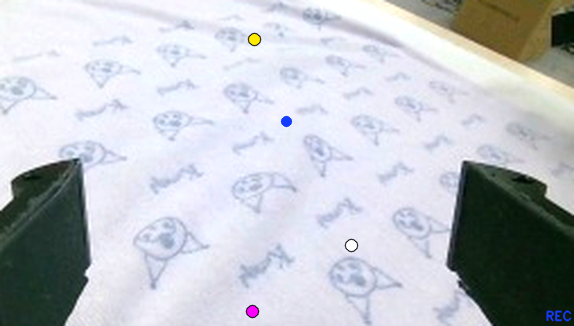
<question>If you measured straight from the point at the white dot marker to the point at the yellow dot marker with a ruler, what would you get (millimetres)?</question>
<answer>199 mm</answer>
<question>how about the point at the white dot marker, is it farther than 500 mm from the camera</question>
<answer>Nope</answer>
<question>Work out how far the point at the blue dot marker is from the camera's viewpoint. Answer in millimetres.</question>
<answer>281 mm</answer>
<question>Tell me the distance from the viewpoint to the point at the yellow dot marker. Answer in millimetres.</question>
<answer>360 mm</answer>
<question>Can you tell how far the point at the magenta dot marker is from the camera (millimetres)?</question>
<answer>172 mm</answer>
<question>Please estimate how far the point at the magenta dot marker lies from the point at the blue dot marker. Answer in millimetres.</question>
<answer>133 mm</answer>
